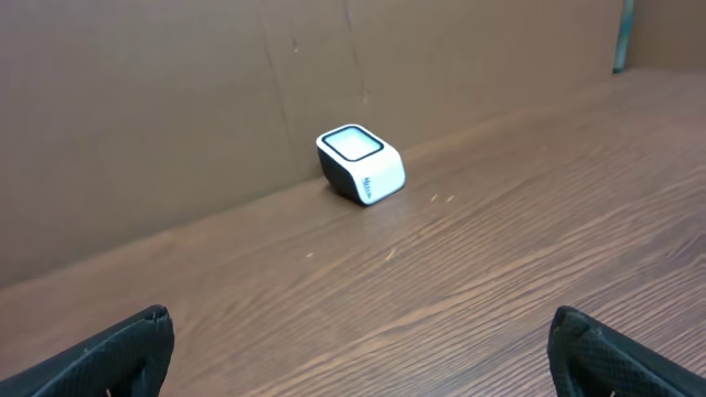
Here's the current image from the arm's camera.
Question: need width of the scanner
Answer in cm.
Answer: 11.0

Question: Need depth of the scanner from the camera. Answer in cm.
Answer: 51.4

